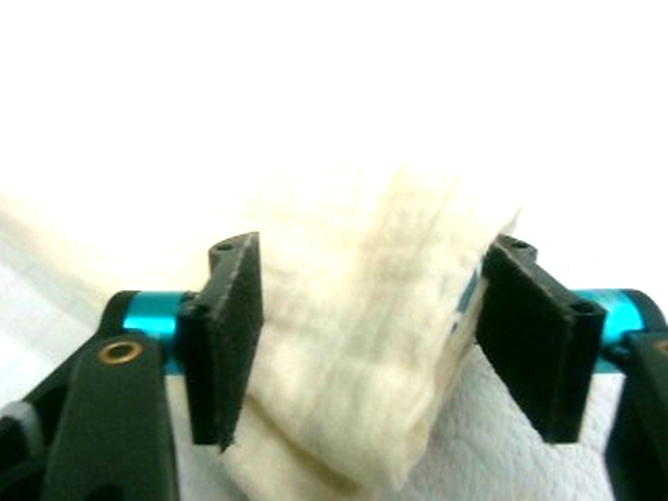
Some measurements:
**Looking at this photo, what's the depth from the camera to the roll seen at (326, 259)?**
about 3.7 inches

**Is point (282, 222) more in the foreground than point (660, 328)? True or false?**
false

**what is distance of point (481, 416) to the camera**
about 4.0 inches

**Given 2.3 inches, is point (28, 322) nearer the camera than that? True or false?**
false

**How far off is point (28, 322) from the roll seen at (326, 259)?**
about 3.3 inches

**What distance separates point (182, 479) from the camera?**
about 3.6 inches

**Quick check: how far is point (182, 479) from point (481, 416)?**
about 2.6 inches

